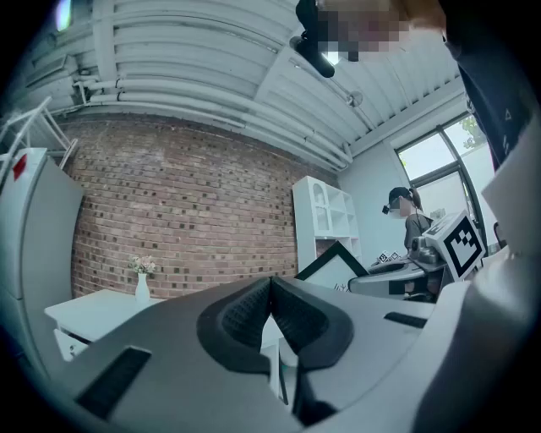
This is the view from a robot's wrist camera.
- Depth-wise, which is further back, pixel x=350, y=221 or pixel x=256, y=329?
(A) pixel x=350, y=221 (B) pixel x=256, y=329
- A
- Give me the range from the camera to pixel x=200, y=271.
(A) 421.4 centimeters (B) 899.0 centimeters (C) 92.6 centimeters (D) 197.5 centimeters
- C
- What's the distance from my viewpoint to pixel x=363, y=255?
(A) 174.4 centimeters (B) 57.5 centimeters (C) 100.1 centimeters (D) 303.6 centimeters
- A
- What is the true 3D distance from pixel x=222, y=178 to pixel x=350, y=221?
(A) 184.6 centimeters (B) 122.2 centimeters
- A
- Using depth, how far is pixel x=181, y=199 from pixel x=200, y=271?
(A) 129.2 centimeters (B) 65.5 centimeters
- B
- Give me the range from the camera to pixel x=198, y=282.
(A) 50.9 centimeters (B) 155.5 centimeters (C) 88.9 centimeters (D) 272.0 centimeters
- C
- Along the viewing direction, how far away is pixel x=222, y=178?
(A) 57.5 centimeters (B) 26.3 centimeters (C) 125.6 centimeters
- C
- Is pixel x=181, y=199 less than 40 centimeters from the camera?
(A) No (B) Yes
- A
